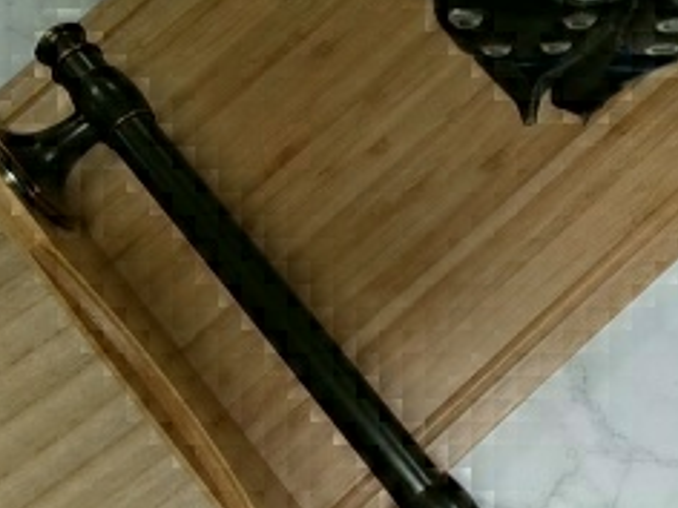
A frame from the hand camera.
In the comparison between point (41, 176) and point (374, 147), the closer to the camera is point (41, 176).
The estimated distance from point (653, 119) to point (41, 176) is 28.8 cm.
The range from the camera to point (346, 454) is 41.8 cm.
From the lens, point (139, 489) is about 43.2 cm away.
The distance from point (374, 147) to point (449, 113) is 4.1 cm.
The camera is separated from point (653, 119) by 43.5 cm.
Along the camera's viewing axis, point (449, 113) is 44.5 cm out.
